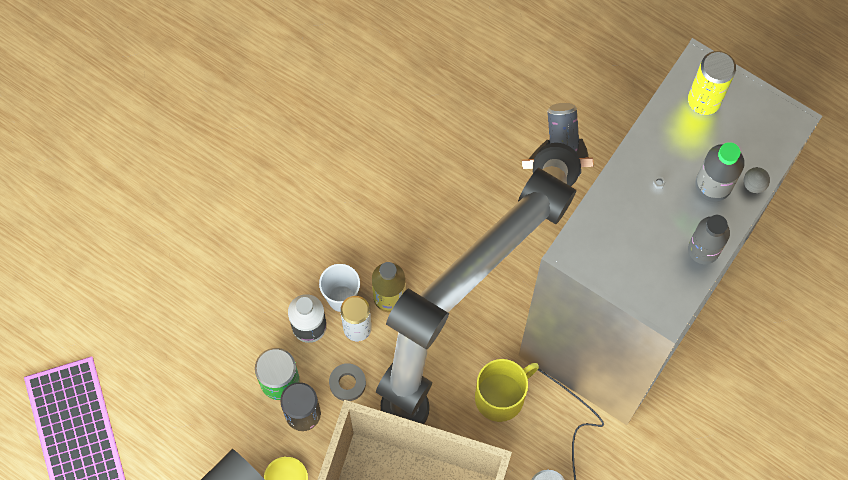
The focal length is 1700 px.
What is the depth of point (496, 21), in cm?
336.7
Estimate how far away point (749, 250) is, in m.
3.224
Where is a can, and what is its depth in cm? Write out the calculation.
Location: (711, 82)
Edges: (696, 76), (727, 89)
Size in the image = √((727 - 696)² + (89 - 76)²) = 34 px
True size ≈ 5.1 cm
Distance from the camera = focal length · true size / size in the image = 1700 · 5.1 / 34 = 255.0 cm
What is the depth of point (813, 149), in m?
3.287
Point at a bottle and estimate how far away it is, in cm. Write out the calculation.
Location: (307, 318)
Edges: (290, 322), (324, 314)
Size in the image = √((324 - 290)² + (322 - 314)²) = 35 px
True size ≈ 6.3 cm
Distance from the camera = focal length · true size / size in the image = 1700 · 6.3 / 35 = 306.0 cm
